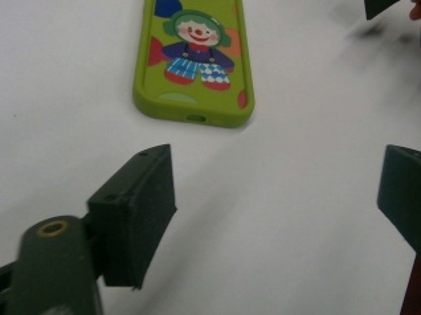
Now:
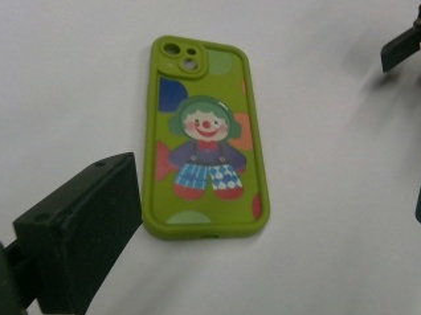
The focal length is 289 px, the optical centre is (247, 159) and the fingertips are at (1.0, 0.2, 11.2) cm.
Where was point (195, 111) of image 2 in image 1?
[189, 20]
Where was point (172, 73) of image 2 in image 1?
out of view
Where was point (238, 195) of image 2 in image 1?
[225, 88]
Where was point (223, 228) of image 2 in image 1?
[209, 109]
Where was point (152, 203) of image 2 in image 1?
[144, 81]
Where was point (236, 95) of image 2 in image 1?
[227, 15]
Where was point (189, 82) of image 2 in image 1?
out of view
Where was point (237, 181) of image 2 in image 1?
[225, 78]
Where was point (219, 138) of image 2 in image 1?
[209, 44]
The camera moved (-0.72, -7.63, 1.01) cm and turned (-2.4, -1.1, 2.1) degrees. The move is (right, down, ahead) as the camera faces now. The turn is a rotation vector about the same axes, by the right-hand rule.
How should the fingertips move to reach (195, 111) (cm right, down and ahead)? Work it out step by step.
In image 1: (189, 20)
Lens distortion: small
With the camera's turn undone = (189, 20) rotated by (2.4, 1.1, -2.1) degrees = (188, 8)
Parallax in y = 8 - 111 = -103 px
Pixels from centre = 8 - 159 = -151 px
Depth = (focal length * move down - pixels from centre * move ahead) / parallax = (289 * (-7.63) - (-151) * 1.01) / (-103) = (-2205.07 - (-152.51)) / (-103) = -2052.56 / (-103) = 19.9 cm
Right of the camera = (x - centre x) * depth / focal length = (195 - 247) * 19.9 / 289 = -3.6 cm
Down from the camera = (y - centre y) * depth / focal length = (111 - 159) * 19.9 / 289 = -3.3 cm
From the fingertips = (right, down, depth) - fingertips = (-3.6, -3.3, 19.9) - (1.0, 0.2, 11.2) = (-4.6, -3.5, 8.7) cm
Would the fingertips close on that exact spot? no
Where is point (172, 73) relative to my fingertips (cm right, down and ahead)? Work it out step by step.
In image 1: out of view, so can't triangulate
Depth: about 20.2 cm
Right of the camera = (x - centre x) * depth / focal length = (172 - 247) * 20.2 / 289 = -5.2 cm
Down from the camera = (y - centre y) * depth / focal length = (73 - 159) * 20.2 / 289 = -6.0 cm
From the fingertips = (right, down, depth) - fingertips = (-5.2, -6.0, 20.2) - (1.0, 0.2, 11.2) = (-6.2, -6.2, 9.0) cm
Would the fingertips close on that exact spot? no
